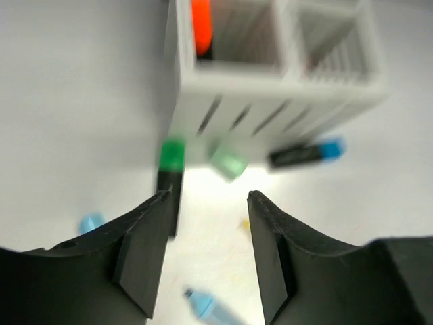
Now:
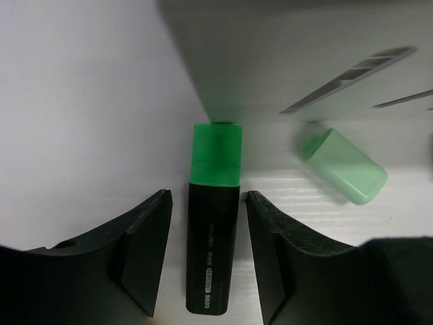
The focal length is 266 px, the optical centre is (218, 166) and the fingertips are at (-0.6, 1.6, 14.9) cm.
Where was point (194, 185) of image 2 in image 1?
[162, 171]
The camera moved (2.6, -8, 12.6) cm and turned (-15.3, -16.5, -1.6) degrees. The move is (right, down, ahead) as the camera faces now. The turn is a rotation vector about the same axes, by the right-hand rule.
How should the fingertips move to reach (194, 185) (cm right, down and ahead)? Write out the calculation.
In image 1: (162, 171)
Lens distortion: small
Corrected for the turn = (162, 171) rotated by (15.3, 16.5, 1.6) degrees = (240, 98)
Parallax in y = 98 - 185 = -87 px
Pixels from centre = 98 - 166 = -68 px
Depth = (focal length * move down - pixels from centre * move ahead) / parallax = (266 * (-8) - (-68) * 12.6) / (-87) = (-2128 - (-856.8)) / (-87) = -1271.2 / (-87) = 14.6 cm
Right of the camera = (x - centre x) * depth / focal length = (194 - 218) * 14.6 / 266 = -1.3 cm
Down from the camera = (y - centre y) * depth / focal length = (185 - 166) * 14.6 / 266 = 1.0 cm
From the fingertips = (right, down, depth) - fingertips = (-1.3, 1.0, 14.6) - (-0.6, 1.6, 14.9) = (-0.7, -0.6, -0.3) cm
If I closed now, would that point be between the fingertips? yes
